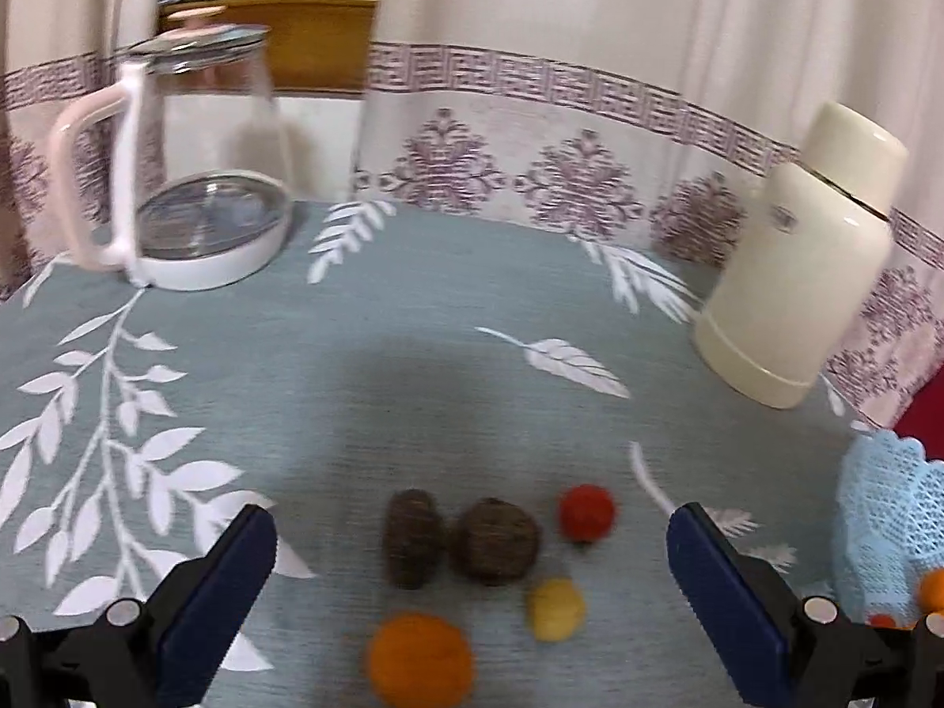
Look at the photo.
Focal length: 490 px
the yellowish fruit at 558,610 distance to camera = 181 millimeters
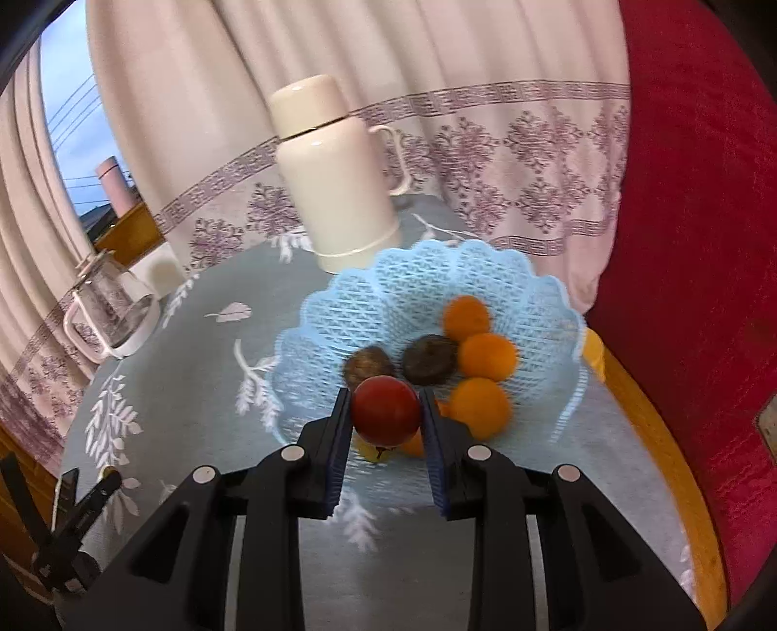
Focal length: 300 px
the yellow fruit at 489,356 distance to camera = 187 millimeters
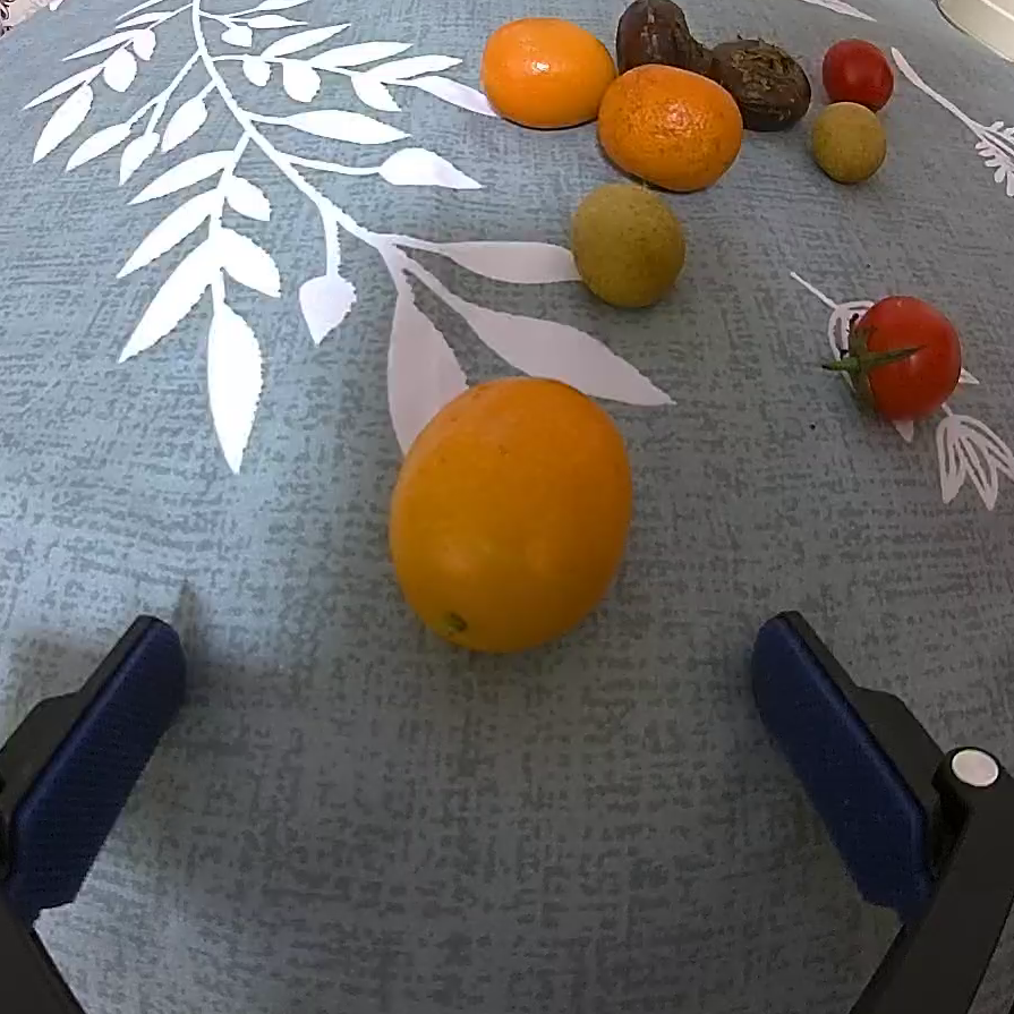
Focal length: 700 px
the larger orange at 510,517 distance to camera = 92 millimeters
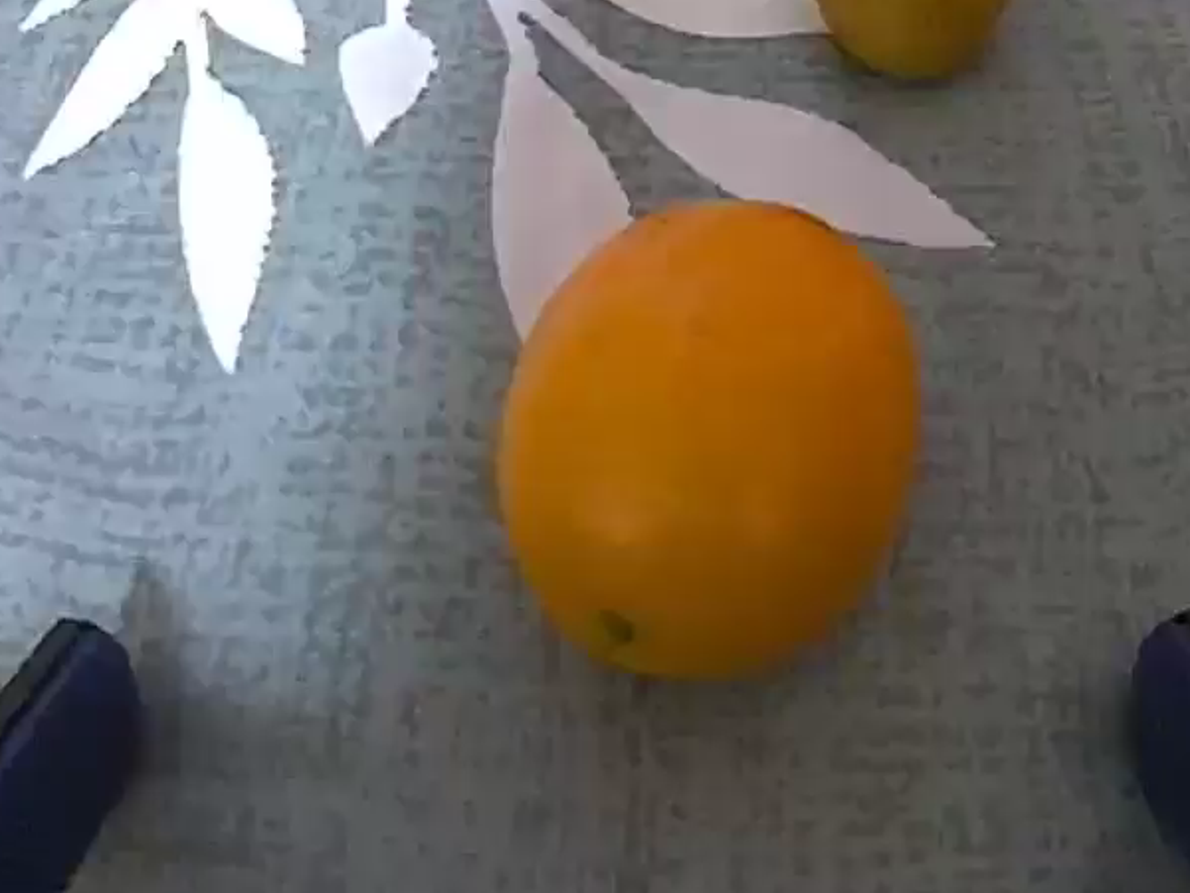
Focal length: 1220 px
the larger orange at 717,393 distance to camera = 94 millimeters
